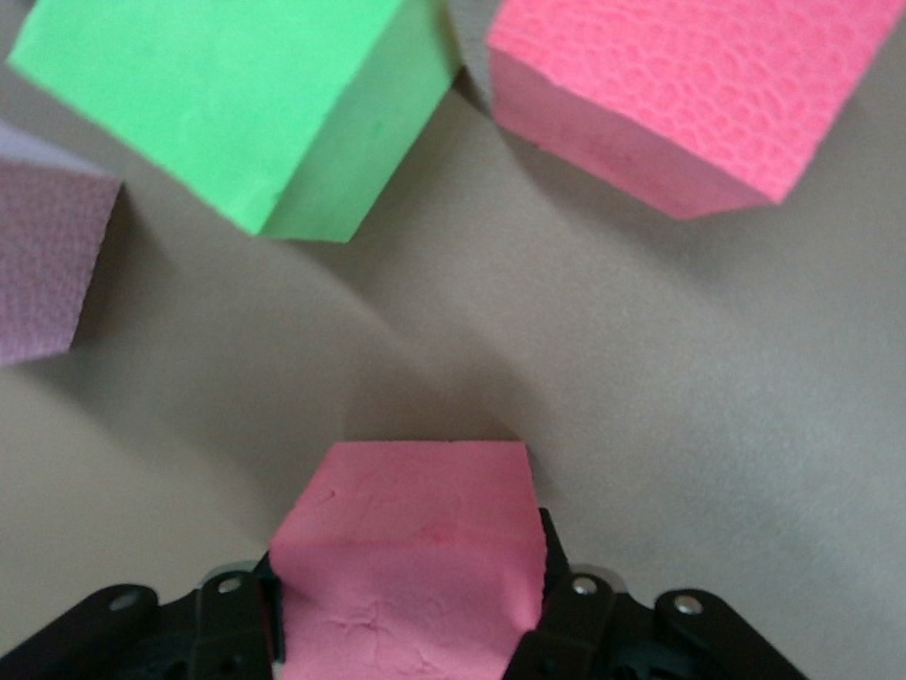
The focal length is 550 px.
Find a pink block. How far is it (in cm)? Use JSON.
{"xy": [700, 105], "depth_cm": 9.4}
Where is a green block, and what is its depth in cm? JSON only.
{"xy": [285, 106], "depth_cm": 10.2}
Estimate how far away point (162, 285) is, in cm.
17.1
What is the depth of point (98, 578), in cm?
19.4
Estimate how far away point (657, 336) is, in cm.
16.1
